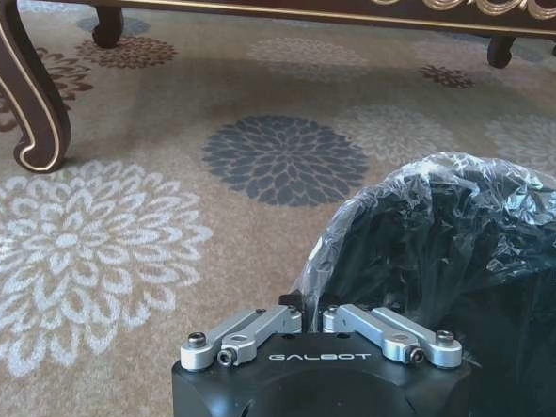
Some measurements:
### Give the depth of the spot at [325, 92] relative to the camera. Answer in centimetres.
Depth: 115.5 centimetres.

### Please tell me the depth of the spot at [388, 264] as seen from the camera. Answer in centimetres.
Somewhere near 22.8 centimetres.

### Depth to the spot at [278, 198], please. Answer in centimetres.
Approximately 74.3 centimetres.

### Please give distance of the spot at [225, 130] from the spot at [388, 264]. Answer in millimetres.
Roughly 754 millimetres in a straight line.

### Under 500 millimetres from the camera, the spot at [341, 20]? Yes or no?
no

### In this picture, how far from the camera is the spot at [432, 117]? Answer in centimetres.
110.4 centimetres.

